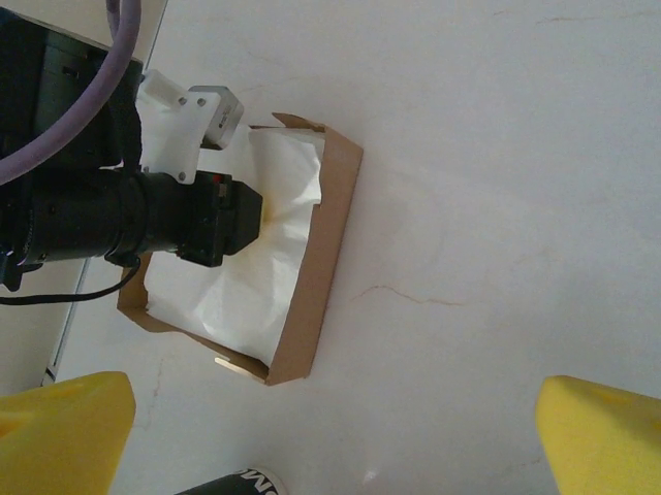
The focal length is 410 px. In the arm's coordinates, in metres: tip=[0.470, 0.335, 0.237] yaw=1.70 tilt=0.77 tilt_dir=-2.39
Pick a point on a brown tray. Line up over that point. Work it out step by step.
Brown tray: pixel (328, 258)
Going straight down, the gripper lands at: (488, 333)
Offset right in the picture ≈ -0.118 m
Offset up in the picture ≈ 0.057 m
Picture right, in the arm's axes = (cos(yaw), sin(yaw)) = (cos(1.70), sin(1.70)) = (-0.129, 0.992)
Picture up, in the arm's axes = (-sin(yaw), cos(yaw)) = (-0.992, -0.129)
Move = offset right × picture right + offset up × picture up = -0.118 × (-0.129, 0.992) + 0.057 × (-0.992, -0.129) = (-0.041, -0.124) m
Goal = tip + move = (0.470, 0.335) + (-0.041, -0.124) = (0.429, 0.211) m
Distance to move = √((-0.041)² + (-0.124)²) = 0.131 m
Already lined up (within 0.02 m)? 0.131 ≥ 0.02, so no
